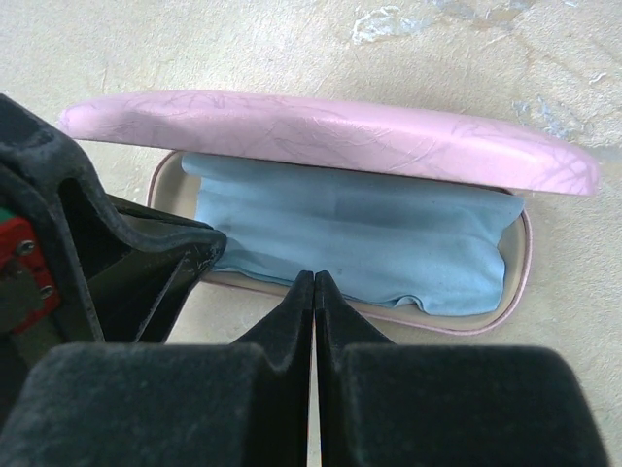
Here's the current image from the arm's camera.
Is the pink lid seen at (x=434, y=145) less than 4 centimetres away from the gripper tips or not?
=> Nope
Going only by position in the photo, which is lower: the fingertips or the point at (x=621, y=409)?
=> The point at (x=621, y=409)
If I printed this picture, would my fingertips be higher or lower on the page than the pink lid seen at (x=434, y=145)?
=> Lower
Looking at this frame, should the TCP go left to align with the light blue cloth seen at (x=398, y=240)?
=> Nope
